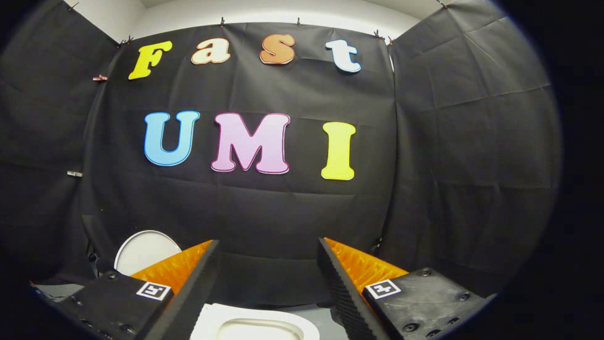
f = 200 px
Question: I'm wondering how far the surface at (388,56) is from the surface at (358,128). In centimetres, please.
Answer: My estimate is 62.8 centimeters.

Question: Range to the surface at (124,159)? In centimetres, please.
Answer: The surface at (124,159) sits about 77.4 centimeters away.

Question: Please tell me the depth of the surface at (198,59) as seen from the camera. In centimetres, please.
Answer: 87.8 centimeters, roughly.

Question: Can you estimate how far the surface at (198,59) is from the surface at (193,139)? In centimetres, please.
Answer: Roughly 56.9 centimeters.

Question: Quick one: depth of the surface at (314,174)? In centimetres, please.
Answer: The depth is 89.0 centimeters.

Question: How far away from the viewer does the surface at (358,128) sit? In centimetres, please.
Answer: I'd say 93.1 centimeters.

